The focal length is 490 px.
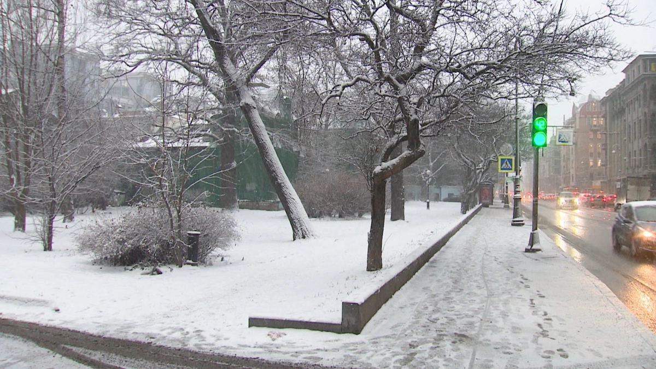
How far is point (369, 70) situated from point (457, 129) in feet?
11.6

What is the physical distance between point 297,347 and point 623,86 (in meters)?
78.0

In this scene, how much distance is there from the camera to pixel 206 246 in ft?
39.2

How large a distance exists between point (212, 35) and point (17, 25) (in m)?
6.42

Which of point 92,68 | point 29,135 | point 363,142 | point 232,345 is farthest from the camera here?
point 92,68

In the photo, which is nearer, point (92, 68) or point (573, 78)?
point (573, 78)

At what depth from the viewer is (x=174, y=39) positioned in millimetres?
16625

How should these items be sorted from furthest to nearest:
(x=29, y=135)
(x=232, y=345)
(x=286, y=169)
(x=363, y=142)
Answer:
1. (x=286, y=169)
2. (x=29, y=135)
3. (x=363, y=142)
4. (x=232, y=345)

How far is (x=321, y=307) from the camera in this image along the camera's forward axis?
7191mm

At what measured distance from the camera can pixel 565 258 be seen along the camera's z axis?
1295 centimetres

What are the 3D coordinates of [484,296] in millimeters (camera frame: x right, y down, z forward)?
(2647, 1894, 8336)

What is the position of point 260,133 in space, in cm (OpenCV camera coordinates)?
(-242, -184, 1770)

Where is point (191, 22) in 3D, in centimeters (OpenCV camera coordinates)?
(-453, -540, 1639)

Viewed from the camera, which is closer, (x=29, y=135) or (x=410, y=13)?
(x=410, y=13)

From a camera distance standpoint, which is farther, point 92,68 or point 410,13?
point 92,68

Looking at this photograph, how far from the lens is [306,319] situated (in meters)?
6.43

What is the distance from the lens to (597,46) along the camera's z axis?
29.8ft

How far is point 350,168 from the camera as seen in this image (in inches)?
1341

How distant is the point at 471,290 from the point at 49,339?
6703 millimetres

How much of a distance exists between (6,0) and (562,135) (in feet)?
67.8

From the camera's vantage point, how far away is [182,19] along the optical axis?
639 inches

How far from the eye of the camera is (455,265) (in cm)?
1180

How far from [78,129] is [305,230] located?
348 inches
